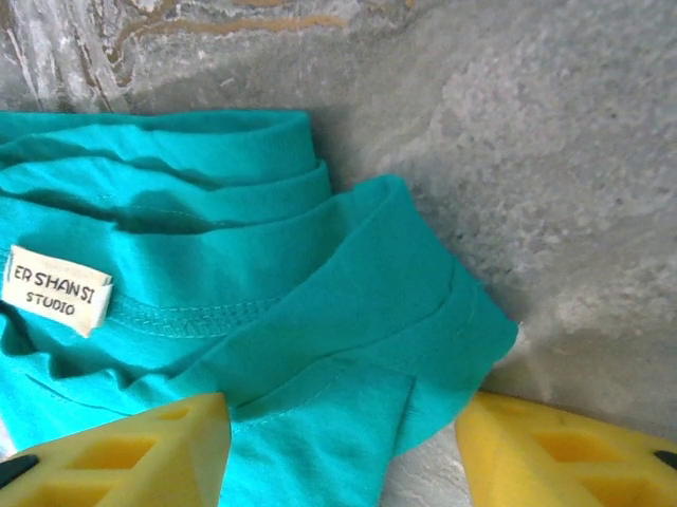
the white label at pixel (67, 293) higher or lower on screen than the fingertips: higher
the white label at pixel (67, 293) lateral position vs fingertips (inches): left 3
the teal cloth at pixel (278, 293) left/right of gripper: left
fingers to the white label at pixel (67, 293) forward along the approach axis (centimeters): 2
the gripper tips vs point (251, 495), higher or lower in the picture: higher
